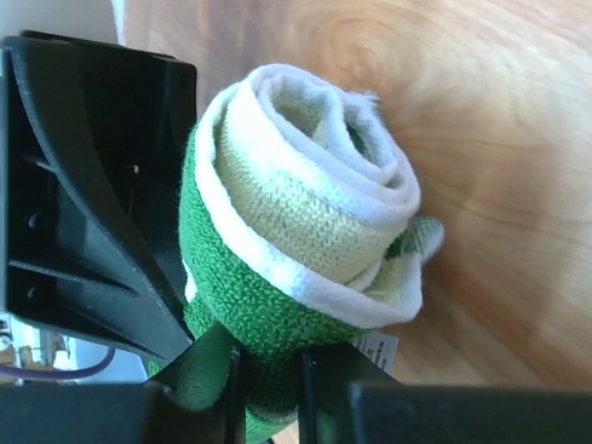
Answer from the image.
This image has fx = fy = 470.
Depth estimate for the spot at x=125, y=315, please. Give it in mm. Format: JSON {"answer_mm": 162}
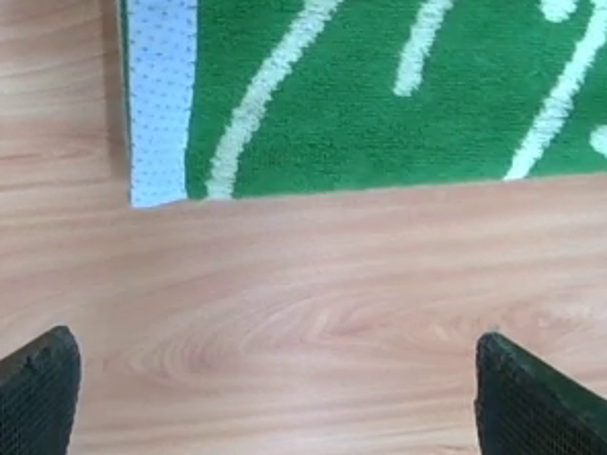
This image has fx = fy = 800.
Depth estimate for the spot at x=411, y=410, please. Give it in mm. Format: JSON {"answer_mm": 330}
